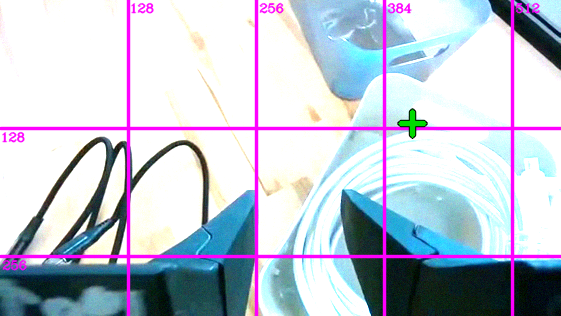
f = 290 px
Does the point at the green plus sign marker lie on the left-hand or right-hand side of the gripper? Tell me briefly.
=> The point at the green plus sign marker? right.
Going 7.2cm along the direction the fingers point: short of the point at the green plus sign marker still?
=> yes
